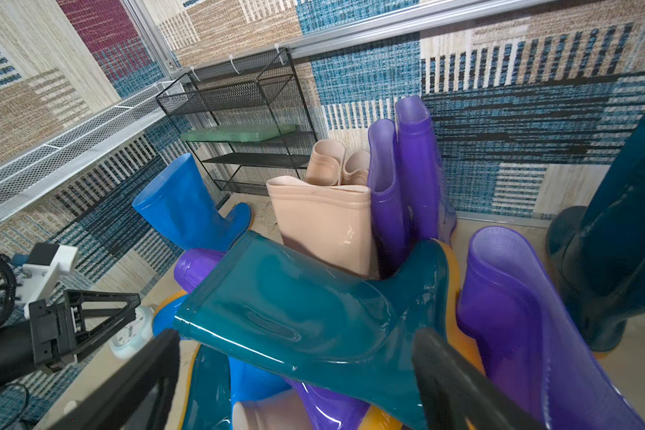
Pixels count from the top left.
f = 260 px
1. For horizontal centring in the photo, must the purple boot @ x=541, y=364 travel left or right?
left
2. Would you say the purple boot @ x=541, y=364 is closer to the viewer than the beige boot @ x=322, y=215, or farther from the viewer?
closer
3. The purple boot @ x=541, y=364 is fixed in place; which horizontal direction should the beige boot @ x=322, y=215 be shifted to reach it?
right
